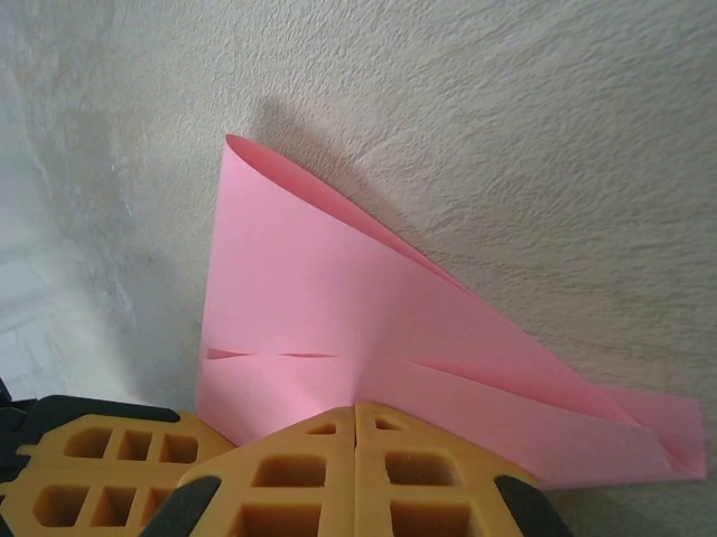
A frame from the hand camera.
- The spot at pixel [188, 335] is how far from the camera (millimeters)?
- Around 137 mm
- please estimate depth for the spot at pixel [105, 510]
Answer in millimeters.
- Around 107 mm
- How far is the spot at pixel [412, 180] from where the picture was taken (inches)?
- Around 2.7 in
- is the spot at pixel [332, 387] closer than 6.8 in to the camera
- Yes
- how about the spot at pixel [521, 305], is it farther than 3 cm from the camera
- Yes
